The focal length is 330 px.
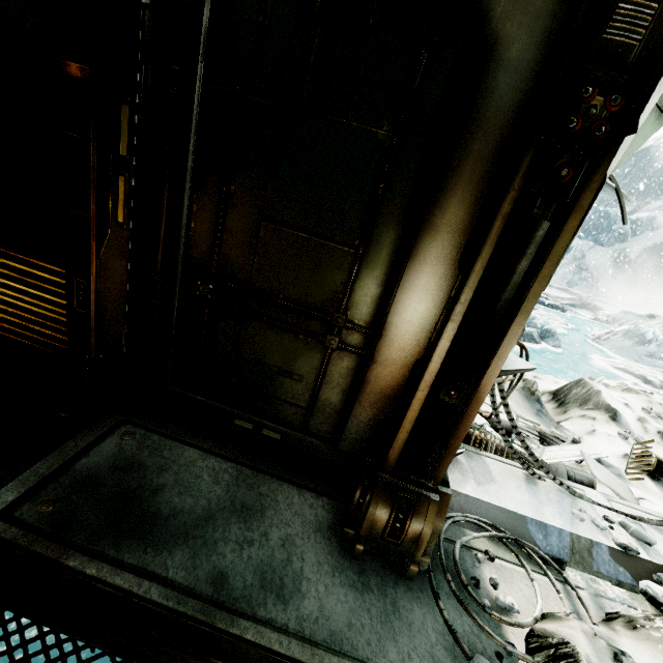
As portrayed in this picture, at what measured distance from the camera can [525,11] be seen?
3.94 feet

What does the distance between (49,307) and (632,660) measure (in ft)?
11.6

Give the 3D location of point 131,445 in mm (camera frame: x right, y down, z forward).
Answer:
(-1153, 658, 1906)

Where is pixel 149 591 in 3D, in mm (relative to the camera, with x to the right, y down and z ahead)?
(-727, 1037, 1325)

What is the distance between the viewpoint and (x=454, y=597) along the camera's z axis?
165cm

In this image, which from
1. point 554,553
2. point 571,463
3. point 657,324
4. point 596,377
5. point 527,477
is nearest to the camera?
point 554,553

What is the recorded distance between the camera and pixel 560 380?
7.08 m

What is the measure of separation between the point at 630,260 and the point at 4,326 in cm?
5099

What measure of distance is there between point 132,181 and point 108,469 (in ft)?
4.89

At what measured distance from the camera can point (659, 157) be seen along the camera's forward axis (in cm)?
5009

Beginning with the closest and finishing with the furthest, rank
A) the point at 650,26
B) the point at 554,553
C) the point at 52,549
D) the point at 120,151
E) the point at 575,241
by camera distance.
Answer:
1. the point at 650,26
2. the point at 52,549
3. the point at 120,151
4. the point at 554,553
5. the point at 575,241

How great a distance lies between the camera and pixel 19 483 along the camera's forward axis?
5.10 ft

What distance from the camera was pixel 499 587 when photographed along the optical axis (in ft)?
5.77

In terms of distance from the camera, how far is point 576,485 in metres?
2.78

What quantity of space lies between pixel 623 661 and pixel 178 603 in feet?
6.16

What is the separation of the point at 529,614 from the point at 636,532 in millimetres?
1383

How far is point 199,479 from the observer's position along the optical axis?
6.03ft

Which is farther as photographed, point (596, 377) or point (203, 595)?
point (596, 377)

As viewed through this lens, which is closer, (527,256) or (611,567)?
(527,256)

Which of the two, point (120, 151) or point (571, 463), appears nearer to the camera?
point (120, 151)

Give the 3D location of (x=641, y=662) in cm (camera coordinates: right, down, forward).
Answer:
(141, 151, 151)

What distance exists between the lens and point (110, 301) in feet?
6.35

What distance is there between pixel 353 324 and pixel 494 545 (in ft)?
5.24
